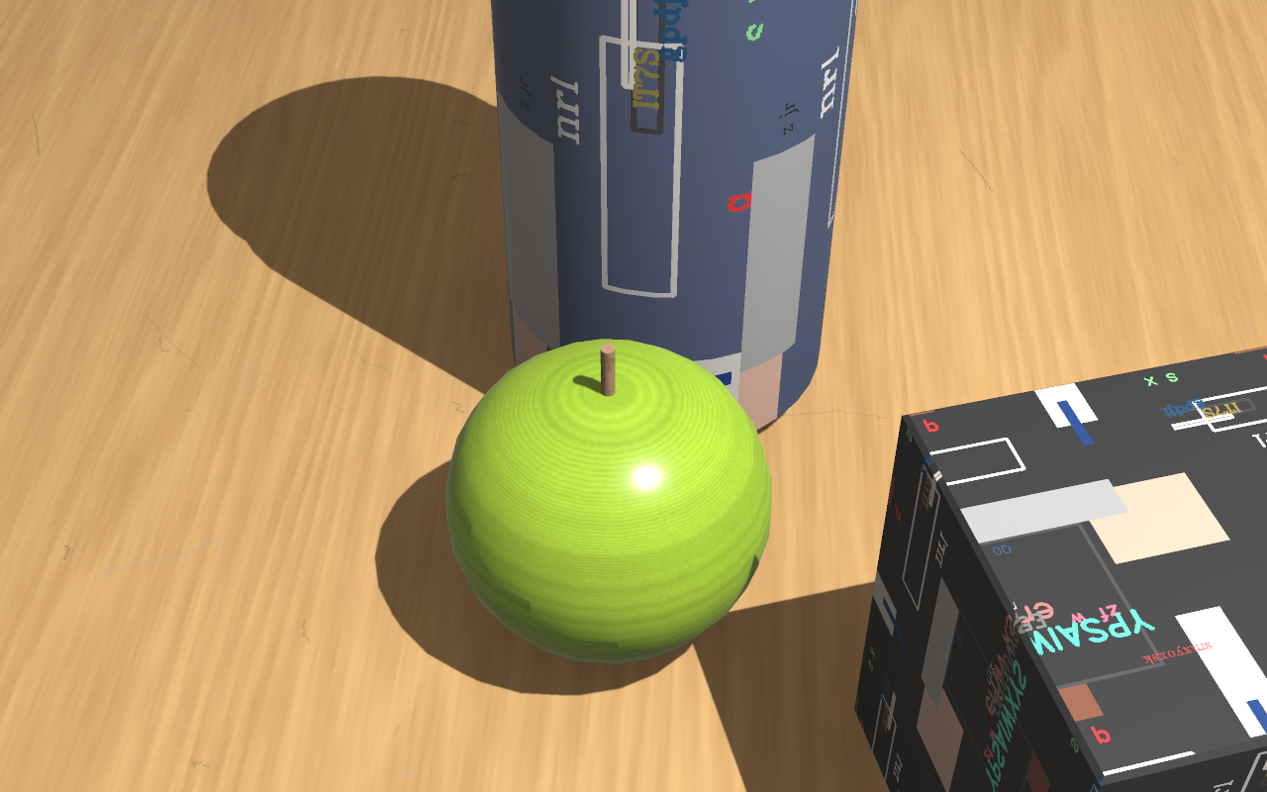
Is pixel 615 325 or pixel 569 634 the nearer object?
pixel 569 634

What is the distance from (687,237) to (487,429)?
0.172 feet

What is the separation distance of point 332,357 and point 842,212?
0.13m

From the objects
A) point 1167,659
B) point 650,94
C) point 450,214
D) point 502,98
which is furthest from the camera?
point 450,214

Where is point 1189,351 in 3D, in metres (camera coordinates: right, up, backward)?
(0.125, 0.010, -0.385)

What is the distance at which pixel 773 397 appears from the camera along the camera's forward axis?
1.166ft

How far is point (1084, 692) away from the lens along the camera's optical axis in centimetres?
22.3

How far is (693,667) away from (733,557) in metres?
0.04

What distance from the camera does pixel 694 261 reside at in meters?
0.32

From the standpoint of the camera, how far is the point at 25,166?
0.43 m

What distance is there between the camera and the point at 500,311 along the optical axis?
394mm

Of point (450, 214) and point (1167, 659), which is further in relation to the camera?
point (450, 214)

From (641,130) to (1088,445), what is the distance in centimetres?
9.6

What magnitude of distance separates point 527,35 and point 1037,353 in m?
0.15

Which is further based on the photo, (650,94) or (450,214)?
(450,214)

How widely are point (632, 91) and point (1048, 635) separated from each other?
0.12m

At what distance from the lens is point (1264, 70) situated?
0.47m

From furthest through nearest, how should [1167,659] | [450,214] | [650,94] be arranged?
[450,214] > [650,94] > [1167,659]

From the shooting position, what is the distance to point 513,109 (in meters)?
0.32

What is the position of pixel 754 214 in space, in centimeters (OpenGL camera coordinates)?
(2.2, 3.4, -31.6)

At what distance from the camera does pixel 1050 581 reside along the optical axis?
0.777ft

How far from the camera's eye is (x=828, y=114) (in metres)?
0.32

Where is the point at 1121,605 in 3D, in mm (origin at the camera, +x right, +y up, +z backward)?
(67, -29, -234)
